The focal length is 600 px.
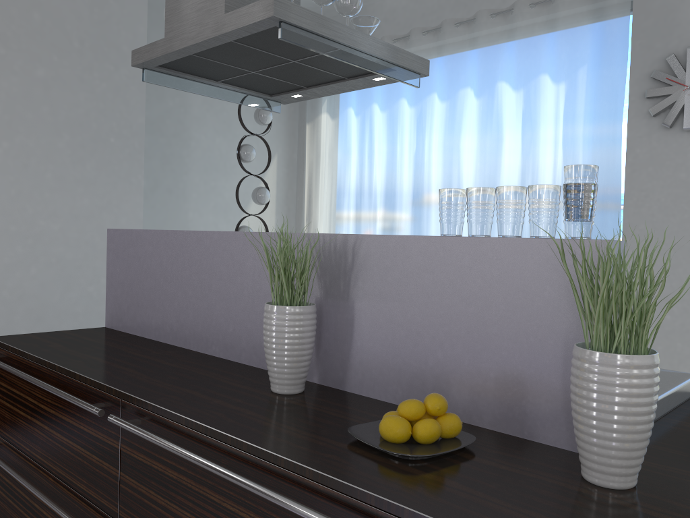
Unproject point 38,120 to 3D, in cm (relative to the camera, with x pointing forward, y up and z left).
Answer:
(360, 83, 184)

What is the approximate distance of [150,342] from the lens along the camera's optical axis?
2.35m

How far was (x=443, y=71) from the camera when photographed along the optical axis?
16.1ft

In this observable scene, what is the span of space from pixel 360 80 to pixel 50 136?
206cm

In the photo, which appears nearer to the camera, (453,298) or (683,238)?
(453,298)

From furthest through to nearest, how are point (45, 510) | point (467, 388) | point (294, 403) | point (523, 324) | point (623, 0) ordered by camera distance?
1. point (623, 0)
2. point (45, 510)
3. point (294, 403)
4. point (467, 388)
5. point (523, 324)

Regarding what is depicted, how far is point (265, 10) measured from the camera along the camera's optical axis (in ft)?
6.71

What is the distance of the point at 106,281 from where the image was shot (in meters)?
2.71

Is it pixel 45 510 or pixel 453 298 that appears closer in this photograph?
pixel 453 298

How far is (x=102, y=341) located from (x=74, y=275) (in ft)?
5.41

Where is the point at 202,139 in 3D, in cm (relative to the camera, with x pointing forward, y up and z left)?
(544, 109, 130)

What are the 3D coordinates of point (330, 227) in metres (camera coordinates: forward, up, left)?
(5.81, 0.30, 0.14)

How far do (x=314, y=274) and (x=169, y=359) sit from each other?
2.11 ft

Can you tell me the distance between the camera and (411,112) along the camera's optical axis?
5.14 m

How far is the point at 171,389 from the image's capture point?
1653mm

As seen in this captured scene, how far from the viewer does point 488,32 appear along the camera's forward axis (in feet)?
15.3

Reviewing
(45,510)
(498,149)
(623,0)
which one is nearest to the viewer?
(45,510)

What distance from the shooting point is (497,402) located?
1.38m

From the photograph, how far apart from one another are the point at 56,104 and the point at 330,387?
291cm

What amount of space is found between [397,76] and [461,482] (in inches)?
73.8

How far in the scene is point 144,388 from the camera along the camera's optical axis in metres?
1.65

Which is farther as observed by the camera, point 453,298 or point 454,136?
point 454,136

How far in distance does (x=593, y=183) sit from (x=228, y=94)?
2200mm
